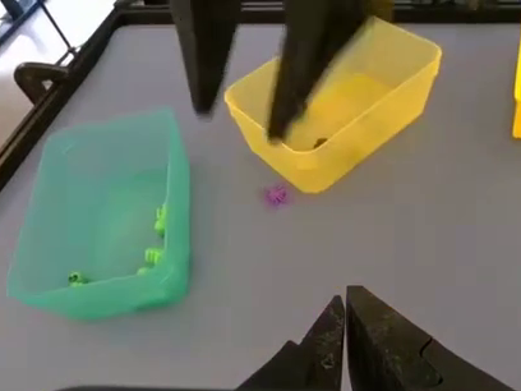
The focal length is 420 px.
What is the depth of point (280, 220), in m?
0.39
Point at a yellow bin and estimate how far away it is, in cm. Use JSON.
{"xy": [396, 55], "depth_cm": 43.1}
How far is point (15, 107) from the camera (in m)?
1.98
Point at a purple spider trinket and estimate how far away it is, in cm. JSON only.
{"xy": [273, 192], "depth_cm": 40.6}
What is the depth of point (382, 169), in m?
0.40
